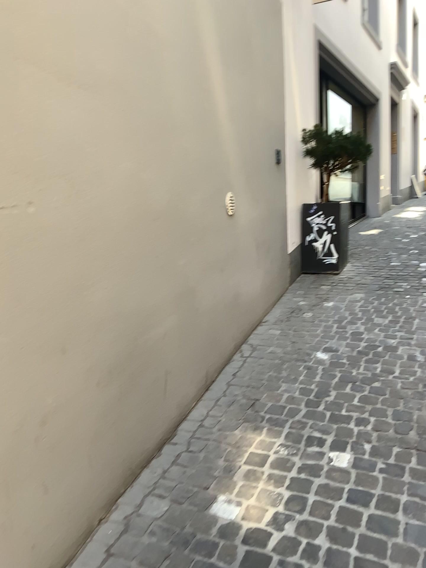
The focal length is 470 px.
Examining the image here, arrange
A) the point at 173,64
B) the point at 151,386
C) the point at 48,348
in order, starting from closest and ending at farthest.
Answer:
the point at 48,348, the point at 151,386, the point at 173,64

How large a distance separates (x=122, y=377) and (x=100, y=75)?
1.17m

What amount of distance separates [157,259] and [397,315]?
7.53 ft

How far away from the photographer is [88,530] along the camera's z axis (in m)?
1.74

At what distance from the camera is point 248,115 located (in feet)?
11.5

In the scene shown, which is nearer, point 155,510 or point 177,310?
point 155,510

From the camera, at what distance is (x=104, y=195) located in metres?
1.80

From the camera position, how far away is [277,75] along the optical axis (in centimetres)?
429

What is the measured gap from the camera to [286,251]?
4738 mm

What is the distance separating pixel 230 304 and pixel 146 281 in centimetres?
114

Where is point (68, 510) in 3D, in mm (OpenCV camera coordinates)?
(-498, 782, 1622)

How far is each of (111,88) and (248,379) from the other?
1.77m

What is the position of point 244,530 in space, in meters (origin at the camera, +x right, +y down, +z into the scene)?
(0.11, 0.88, 1.68)

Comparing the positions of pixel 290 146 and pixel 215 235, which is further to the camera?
pixel 290 146

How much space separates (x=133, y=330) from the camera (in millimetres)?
2008

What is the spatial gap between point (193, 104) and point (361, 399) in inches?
71.6

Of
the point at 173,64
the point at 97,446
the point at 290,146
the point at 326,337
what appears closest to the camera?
the point at 97,446

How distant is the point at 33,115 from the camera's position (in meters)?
1.44

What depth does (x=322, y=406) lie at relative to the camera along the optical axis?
2.45 metres

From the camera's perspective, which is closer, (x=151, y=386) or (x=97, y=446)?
(x=97, y=446)

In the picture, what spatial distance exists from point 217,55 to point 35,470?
2507 millimetres

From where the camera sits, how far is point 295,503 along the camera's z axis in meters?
1.78

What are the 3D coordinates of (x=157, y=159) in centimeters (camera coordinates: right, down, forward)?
(-26, -57, 219)
